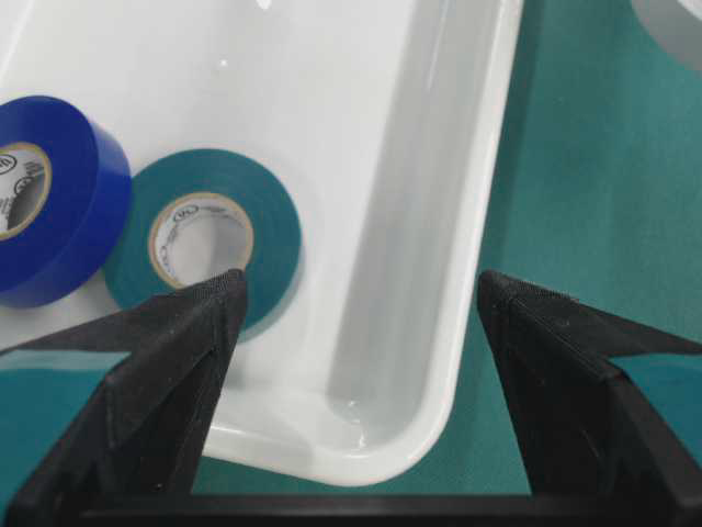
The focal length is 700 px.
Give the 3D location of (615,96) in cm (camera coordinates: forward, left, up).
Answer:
(28.1, -11.2, 6.6)

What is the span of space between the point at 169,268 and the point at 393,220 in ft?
0.28

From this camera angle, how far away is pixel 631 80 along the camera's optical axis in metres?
0.28

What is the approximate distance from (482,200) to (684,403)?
142mm

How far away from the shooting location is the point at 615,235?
0.26 m

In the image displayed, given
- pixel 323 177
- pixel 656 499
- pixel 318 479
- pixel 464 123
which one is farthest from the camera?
pixel 323 177

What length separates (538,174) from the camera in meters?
0.27

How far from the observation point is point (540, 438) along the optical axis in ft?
0.42

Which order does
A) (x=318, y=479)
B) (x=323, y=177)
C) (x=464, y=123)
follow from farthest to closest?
(x=323, y=177), (x=464, y=123), (x=318, y=479)

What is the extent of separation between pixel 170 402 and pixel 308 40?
193 mm

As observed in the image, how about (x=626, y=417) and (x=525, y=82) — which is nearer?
(x=626, y=417)

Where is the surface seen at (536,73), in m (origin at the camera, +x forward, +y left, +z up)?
(0.283, -0.080, 0.076)

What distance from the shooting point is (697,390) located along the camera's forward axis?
3.52 inches

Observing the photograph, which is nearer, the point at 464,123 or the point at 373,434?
the point at 373,434

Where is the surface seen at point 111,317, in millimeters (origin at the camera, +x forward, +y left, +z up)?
(124, 40, -10)

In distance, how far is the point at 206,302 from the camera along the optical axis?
0.14 m

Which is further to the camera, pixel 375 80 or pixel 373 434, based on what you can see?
pixel 375 80

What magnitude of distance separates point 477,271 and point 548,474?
5.57 inches

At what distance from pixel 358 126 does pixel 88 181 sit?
104 millimetres

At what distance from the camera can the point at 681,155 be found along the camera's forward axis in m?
0.27

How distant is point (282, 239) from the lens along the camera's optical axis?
243 mm

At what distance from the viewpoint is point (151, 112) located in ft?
0.91

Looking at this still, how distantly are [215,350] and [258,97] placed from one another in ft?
0.50
